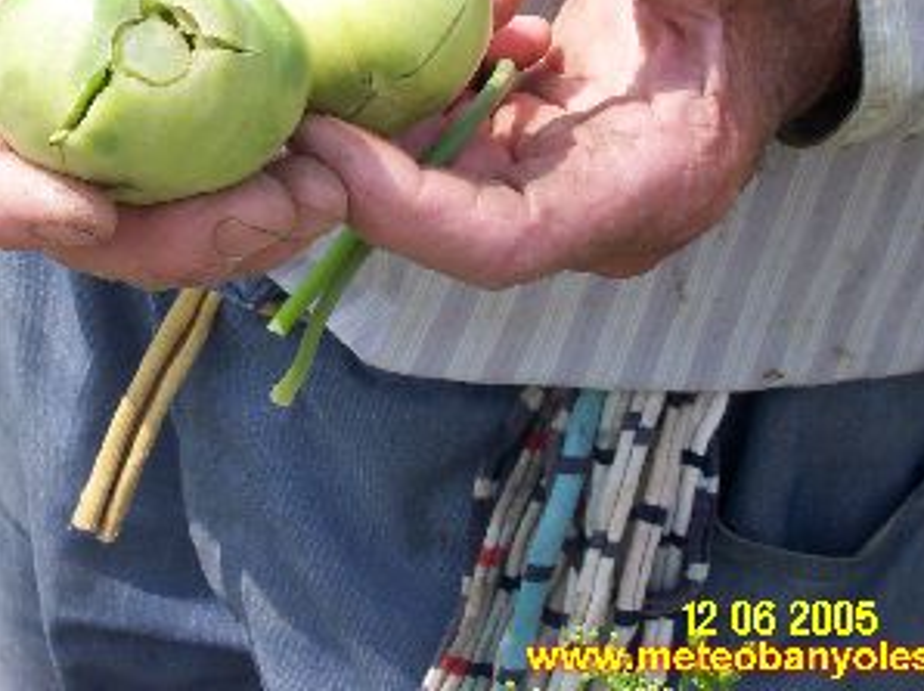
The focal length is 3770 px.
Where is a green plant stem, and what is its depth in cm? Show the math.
Location: (358, 249)
Edge pixels: (271, 398), (510, 63)
Size in pixels = √((510 - 271)² + (398 - 63)²) = 412 px
Physical size ≈ 11.2 cm
Depth = focal length × physical size / size in pixels = 3770 × 11.2 / 412 = 102.5 cm
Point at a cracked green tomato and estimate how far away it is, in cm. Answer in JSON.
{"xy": [141, 72], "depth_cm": 94.3}
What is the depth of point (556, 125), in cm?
101.8
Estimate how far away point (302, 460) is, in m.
1.16
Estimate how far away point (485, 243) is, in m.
0.98
